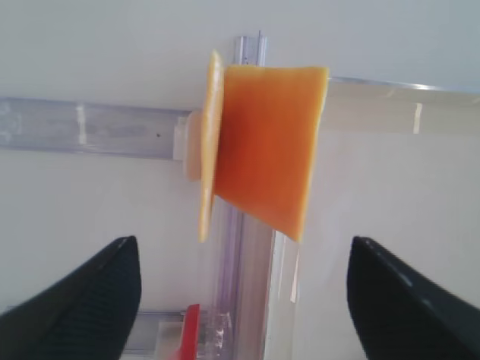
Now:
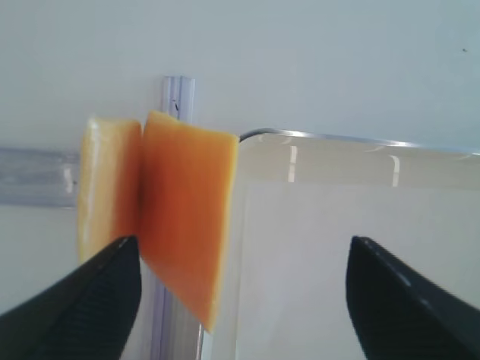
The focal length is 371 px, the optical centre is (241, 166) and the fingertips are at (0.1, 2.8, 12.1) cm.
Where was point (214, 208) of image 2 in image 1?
[302, 135]
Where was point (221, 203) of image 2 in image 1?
[310, 129]
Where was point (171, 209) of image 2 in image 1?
[255, 146]
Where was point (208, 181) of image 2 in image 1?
[297, 112]
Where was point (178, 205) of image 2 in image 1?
[263, 141]
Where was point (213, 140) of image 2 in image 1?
[302, 74]
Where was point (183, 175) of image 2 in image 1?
[269, 112]
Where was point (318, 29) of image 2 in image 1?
out of view
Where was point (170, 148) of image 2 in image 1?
[254, 92]
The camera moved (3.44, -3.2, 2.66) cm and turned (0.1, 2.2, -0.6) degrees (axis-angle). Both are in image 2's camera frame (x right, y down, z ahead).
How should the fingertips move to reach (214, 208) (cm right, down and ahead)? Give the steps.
In image 1: (302, 135)
Lens distortion: small
With the camera's turn undone = (302, 135) rotated by (-0.1, -2.2, 0.6) degrees = (288, 136)
Shift in x = 288 − 214 = 74 px
Pixels from centre = 288 − 241 = 47 px
Depth = (focal length × move right − pixels from centre × move ahead) / shift = (371 × 3.44 − 47 × 2.66) / 74 = (1276.24 − 125.02) / 74 = 1151.22 / 74 = 15.6 cm
Right of the camera = (x − centre x) × depth / focal length = (214 − 241) × 15.6 / 371 = -1.1 cm
Down from the camera = (y − centre y) × depth / focal length = (208 − 166) × 15.6 / 371 = 1.8 cm
From the fingertips = (right, down, depth) − fingertips = (-1.1, 1.8, 15.6) − (0.1, 2.8, 12.1) = (-1.2, -1.0, 3.5) cm
If I closed now, would that point be between the fingertips? no
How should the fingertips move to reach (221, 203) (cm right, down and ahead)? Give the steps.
In image 1: (310, 129)
Lens distortion: small
With the camera's turn undone = (310, 129) rotated by (-0.1, -2.2, 0.6) degrees = (296, 131)
Shift in x = 296 − 221 = 75 px
Pixels from centre = 296 − 241 = 55 px
Depth = (focal length × move right − pixels from centre × move ahead) / shift = (371 × 3.44 − 55 × 2.66) / 75 = (1276.24 − 146.3) / 75 = 1129.94 / 75 = 15.1 cm
Right of the camera = (x − centre x) × depth / focal length = (221 − 241) × 15.1 / 371 = -0.8 cm
Down from the camera = (y − centre y) × depth / focal length = (203 − 166) × 15.1 / 371 = 1.5 cm
From the fingertips = (right, down, depth) − fingertips = (-0.8, 1.5, 15.1) − (0.1, 2.8, 12.1) = (-0.9, -1.3, 3.0) cm
If I closed now, would that point be between the fingertips? no
